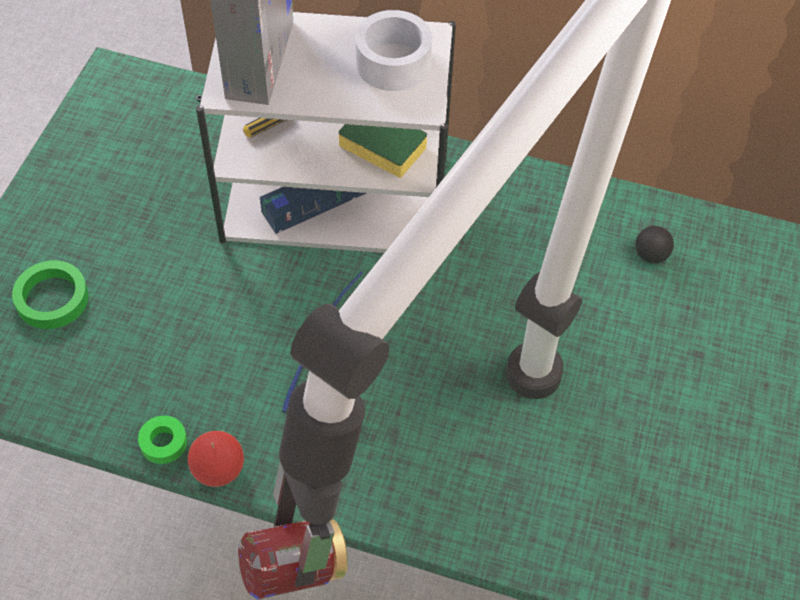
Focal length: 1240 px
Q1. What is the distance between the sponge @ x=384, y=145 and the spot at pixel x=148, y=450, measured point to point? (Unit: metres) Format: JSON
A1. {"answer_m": 0.53}

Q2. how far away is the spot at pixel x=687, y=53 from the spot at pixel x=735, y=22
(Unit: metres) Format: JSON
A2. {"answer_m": 0.11}

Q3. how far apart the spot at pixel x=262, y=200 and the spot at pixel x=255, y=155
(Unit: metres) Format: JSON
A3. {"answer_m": 0.10}

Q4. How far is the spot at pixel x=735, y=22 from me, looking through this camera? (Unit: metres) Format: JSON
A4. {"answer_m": 2.04}

